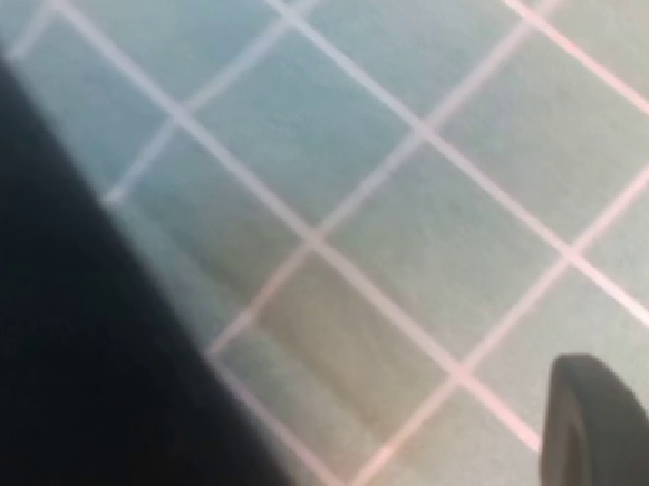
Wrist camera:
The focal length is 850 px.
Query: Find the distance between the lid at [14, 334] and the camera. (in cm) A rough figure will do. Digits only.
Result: 21
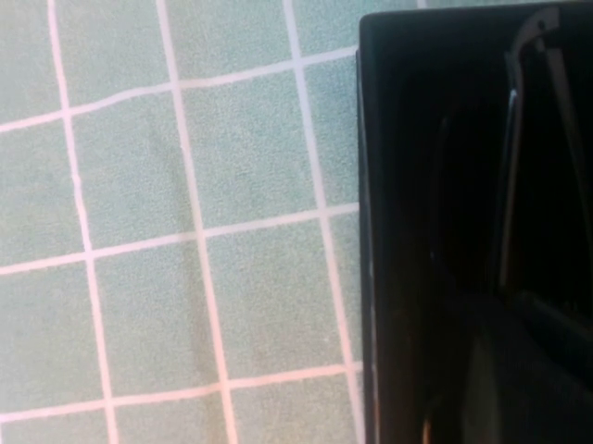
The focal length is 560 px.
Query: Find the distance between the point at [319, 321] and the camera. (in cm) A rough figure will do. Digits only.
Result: 17
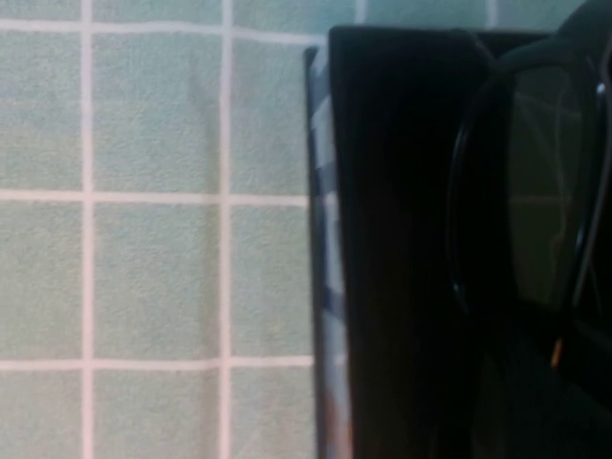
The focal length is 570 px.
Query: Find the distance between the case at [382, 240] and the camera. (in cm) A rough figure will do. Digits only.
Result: 14
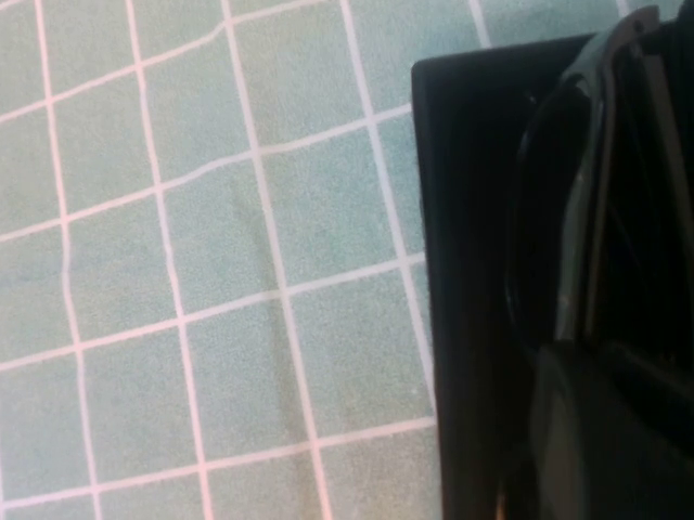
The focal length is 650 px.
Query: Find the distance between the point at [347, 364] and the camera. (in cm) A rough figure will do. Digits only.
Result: 20
